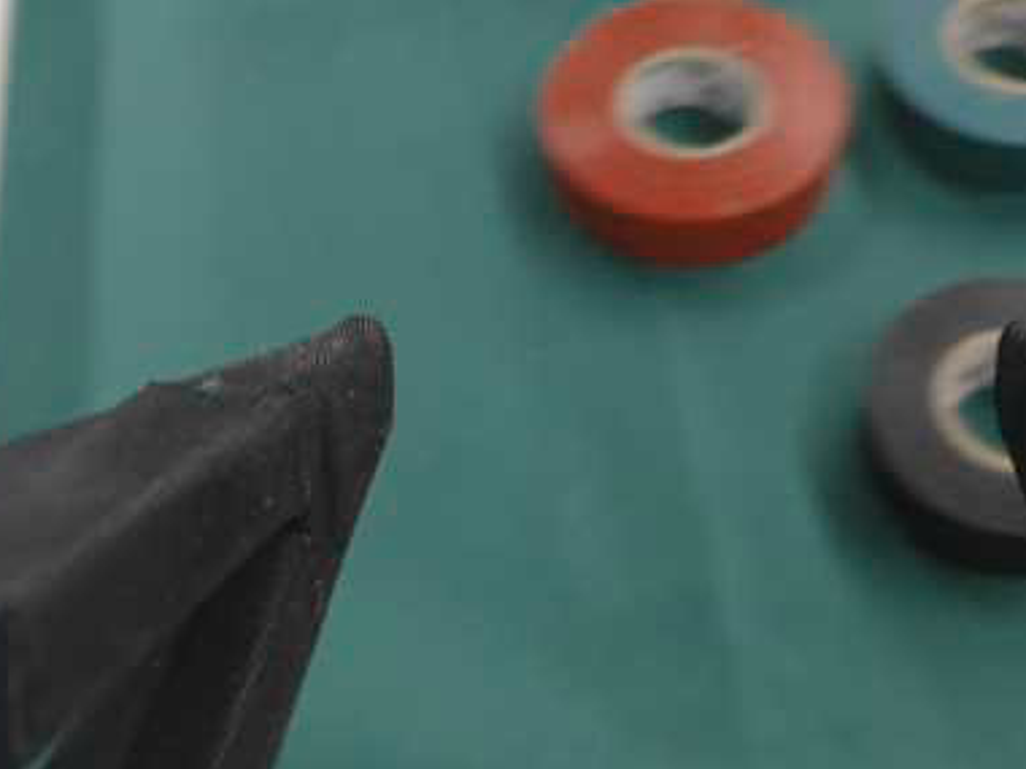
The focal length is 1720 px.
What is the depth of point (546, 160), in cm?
43.6
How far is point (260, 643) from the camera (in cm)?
13.5
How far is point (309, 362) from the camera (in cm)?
14.4
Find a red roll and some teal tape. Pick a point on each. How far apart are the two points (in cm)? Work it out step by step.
Red roll: pixel (714, 55), depth ≈ 43.3 cm
Teal tape: pixel (1013, 58), depth ≈ 45.9 cm
Offset across the image ≈ 8.1 cm
Depth offset = 45.9 − 43.3 = 2.6 cm
Straight-line distance = √(offset across the image² + depth offset²) = √(8.1² + 2.6²) = 8.5 cm
